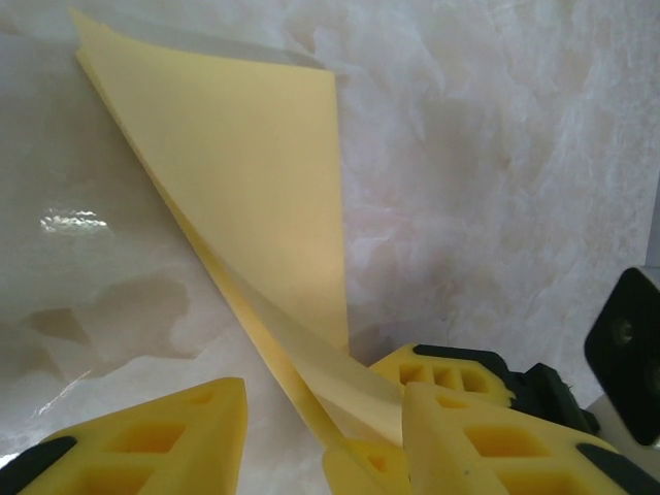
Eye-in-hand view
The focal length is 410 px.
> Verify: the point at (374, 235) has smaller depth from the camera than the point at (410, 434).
Nope
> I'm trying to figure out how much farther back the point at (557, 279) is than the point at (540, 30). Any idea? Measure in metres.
0.07
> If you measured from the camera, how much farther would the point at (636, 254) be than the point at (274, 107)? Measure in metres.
0.33
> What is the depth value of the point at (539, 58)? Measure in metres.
0.25
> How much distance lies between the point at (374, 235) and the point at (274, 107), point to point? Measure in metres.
0.07
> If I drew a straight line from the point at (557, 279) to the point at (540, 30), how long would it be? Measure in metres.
0.18
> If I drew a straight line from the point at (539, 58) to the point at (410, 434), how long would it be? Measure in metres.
0.26
